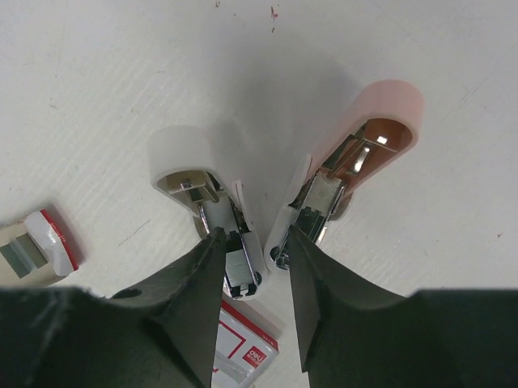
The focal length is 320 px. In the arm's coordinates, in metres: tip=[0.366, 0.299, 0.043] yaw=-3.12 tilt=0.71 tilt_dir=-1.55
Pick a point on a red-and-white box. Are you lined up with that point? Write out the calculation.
Red-and-white box: pixel (247, 351)
Going straight down, the gripper lands at: (257, 227)
Error right in the picture ≈ -0.007 m
Error up in the picture ≈ -0.071 m
Picture right, in the arm's axes = (cos(yaw), sin(yaw)) = (cos(-3.12), sin(-3.12)) = (-1.000, -0.022)
Picture up, in the arm's axes = (-sin(yaw), cos(yaw)) = (0.022, -1.000)
Move = error right × picture right + error up × picture up = -0.007 × (-1.000, -0.022) + (-0.071) × (0.022, -1.000) = (0.005, 0.071) m
Target = tip + move = (0.366, 0.299) + (0.005, 0.071) = (0.371, 0.370) m
Length of the move = √(0.005² + 0.071²) = 0.071 m
Lined up (within 0.02 m)? 0.071 ≥ 0.02, so no
